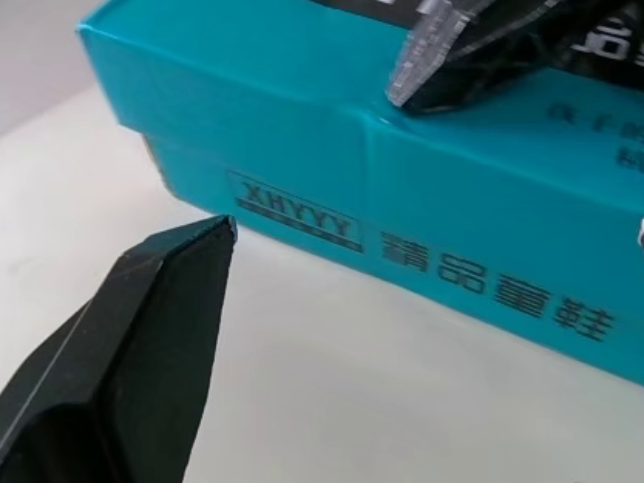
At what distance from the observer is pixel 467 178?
0.155m

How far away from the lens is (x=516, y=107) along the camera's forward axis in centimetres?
15.6

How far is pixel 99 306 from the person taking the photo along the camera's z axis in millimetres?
74

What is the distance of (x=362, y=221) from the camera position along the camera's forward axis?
0.194 metres

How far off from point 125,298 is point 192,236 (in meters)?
0.018

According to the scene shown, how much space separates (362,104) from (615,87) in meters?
0.070

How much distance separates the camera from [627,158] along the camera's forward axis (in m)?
0.144

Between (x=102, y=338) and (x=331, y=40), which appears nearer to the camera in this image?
(x=102, y=338)

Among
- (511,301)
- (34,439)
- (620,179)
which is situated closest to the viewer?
(34,439)

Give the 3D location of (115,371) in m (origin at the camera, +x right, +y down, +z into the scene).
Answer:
(-0.021, 0.013, 0.066)

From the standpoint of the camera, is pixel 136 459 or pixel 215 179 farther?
pixel 215 179

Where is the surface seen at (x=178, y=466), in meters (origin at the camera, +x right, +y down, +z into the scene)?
(-0.018, 0.028, 0.080)

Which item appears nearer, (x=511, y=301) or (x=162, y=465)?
(x=162, y=465)

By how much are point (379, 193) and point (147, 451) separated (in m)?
0.119

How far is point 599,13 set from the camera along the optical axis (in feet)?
0.478

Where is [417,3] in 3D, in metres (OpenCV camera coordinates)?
(0.029, -0.074, 0.183)

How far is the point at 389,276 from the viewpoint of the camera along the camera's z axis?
8.35 inches

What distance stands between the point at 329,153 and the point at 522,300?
74 mm

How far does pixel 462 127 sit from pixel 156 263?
0.324 ft

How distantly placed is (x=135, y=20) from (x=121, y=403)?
153 mm

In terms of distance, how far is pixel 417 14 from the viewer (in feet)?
0.590

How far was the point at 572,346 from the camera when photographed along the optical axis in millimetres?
189

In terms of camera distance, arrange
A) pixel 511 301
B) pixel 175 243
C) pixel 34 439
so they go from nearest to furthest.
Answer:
pixel 34 439, pixel 175 243, pixel 511 301
